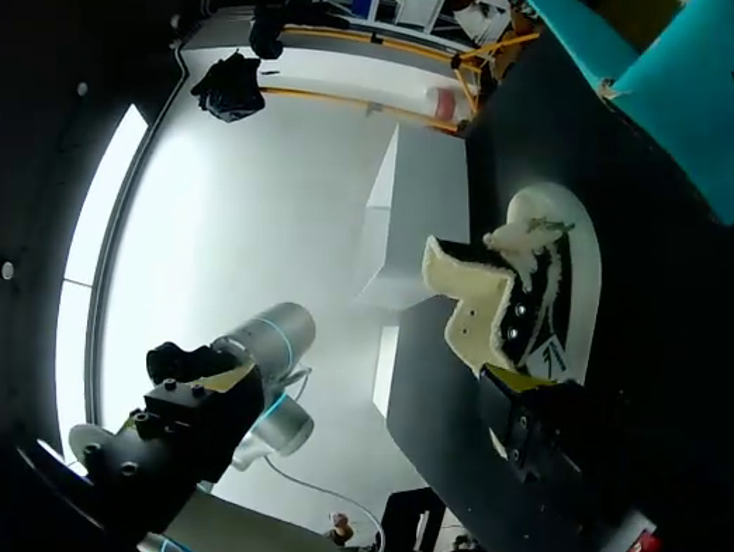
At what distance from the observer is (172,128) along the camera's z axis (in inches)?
67.72

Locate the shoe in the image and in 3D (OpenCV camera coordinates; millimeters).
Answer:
(526, 297), at (118, 17, 196)

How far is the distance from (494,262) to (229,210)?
5.892ft

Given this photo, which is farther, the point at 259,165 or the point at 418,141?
the point at 259,165

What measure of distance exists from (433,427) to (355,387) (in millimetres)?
1245

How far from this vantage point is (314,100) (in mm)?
1835

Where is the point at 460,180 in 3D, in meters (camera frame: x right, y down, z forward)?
(0.170, -0.172, 0.501)

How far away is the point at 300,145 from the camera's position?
5.890 feet

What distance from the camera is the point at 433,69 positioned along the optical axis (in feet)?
5.87

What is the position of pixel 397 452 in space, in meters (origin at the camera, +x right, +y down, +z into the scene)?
(0.183, 1.105, 1.609)

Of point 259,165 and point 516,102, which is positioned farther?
point 259,165

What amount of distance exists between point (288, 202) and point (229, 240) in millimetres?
432

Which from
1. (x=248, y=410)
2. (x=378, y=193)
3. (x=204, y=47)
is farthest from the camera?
(x=204, y=47)

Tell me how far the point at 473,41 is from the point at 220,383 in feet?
9.01

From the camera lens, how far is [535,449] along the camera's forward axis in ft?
0.20

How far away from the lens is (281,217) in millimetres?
1717

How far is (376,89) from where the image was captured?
6.616ft

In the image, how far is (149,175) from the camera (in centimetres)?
163.8
